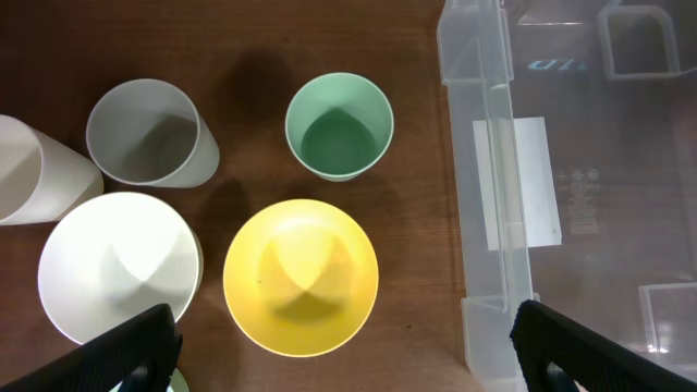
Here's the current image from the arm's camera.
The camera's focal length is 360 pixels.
Q1. how far in front of the tool tip is the green cup at (340, 120), along the approach
[m]
A1. 0.254 meters from the fingertips.

Q2. The gripper needs to line up with the green cup at (340, 120); what side-to-side move does that take in m?
A2. About 0.008 meters left.

